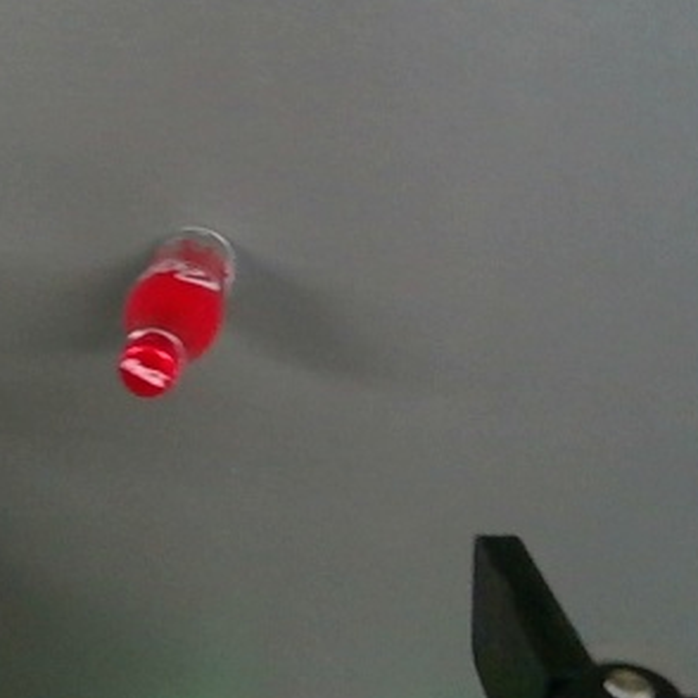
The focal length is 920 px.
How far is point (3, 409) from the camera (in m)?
0.64
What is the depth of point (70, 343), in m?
0.62
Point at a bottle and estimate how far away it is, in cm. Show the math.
Position in the image: (174, 312)
Opposite edges: (126, 301), (221, 324)
Size in the image = √((221 - 126)² + (324 - 301)²) = 98 px
Physical size ≈ 5.4 cm
Distance = focal length · physical size / size in the image = 920 · 5.4 / 98 = 50.7 cm
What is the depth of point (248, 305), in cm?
61.5
